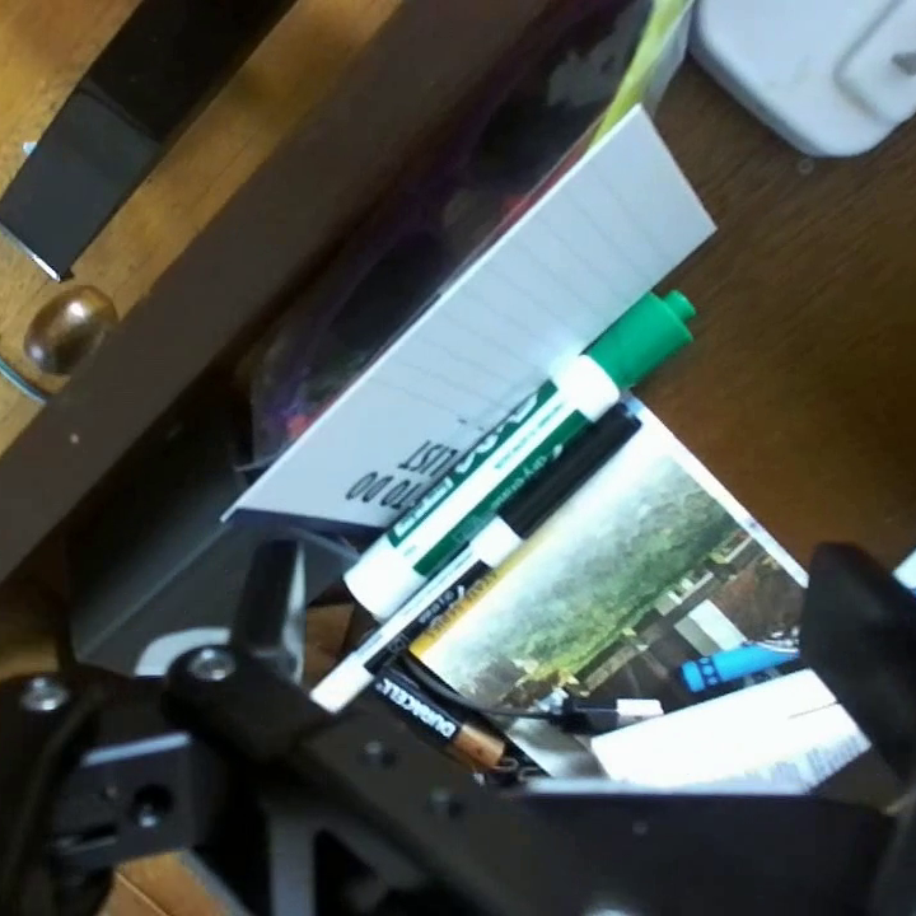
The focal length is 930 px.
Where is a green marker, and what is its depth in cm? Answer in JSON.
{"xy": [648, 335], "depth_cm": 24.4}
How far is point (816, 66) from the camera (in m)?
0.220
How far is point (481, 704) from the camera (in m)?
0.287
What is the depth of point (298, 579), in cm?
14.4
